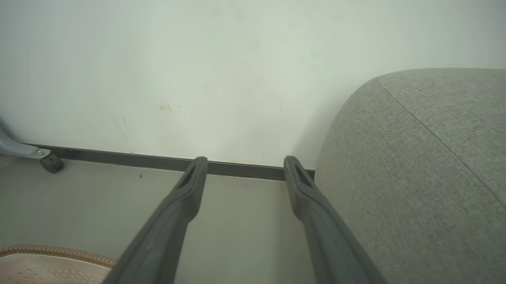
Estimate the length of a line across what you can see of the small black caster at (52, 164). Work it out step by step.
True span ≈ 5.4 cm
Edge pixels: (47, 156), (57, 172)
Span in pixels = √((57 − 47)² + (172 − 156)²) = 19 px
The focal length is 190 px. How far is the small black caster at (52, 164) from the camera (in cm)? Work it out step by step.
Depth = focal length × true span / span in pixels = 190 × 5.4 / 19 = 54.0 cm
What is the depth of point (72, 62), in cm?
40.4
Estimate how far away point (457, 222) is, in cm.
10.8
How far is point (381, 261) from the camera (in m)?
0.15
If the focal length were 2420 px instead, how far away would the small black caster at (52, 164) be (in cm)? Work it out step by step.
Depth = focal length × true span / span in pixels = 2420 × 5.4 / 19 = 687.8 cm
